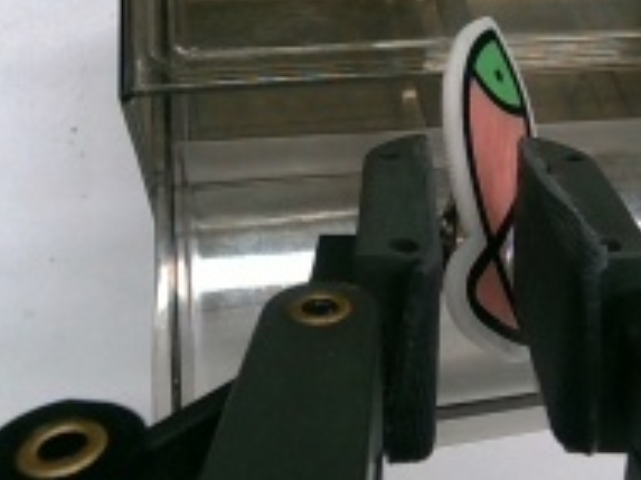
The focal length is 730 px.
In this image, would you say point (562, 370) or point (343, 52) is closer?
point (562, 370)

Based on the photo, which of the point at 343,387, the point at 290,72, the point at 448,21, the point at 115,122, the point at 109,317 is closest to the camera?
the point at 343,387

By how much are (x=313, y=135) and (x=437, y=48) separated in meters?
0.034

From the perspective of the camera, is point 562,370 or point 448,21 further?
point 448,21

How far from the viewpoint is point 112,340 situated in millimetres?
227

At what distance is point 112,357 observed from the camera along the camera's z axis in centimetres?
22.4

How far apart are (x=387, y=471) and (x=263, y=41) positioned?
0.126m

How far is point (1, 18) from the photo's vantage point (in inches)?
11.47

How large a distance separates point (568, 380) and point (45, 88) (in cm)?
24.1

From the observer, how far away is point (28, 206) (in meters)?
0.250

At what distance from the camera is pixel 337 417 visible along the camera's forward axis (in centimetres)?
6.2

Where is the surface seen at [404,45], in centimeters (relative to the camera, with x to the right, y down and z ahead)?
(1.9, -4.3, 15.7)

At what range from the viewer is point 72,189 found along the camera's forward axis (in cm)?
25.5

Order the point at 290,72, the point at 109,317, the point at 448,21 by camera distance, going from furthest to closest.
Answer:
1. the point at 109,317
2. the point at 448,21
3. the point at 290,72

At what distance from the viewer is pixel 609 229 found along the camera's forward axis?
0.080 m

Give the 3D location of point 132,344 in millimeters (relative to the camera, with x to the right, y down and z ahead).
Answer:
(-54, 30, 227)

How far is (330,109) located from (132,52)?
0.136 feet

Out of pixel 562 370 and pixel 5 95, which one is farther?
pixel 5 95

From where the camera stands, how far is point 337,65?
0.152m

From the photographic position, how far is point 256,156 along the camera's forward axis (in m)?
0.170

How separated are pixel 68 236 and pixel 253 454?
0.659 ft

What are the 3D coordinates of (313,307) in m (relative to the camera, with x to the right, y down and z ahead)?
(0.000, 0.007, 0.078)

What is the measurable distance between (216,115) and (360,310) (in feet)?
0.295
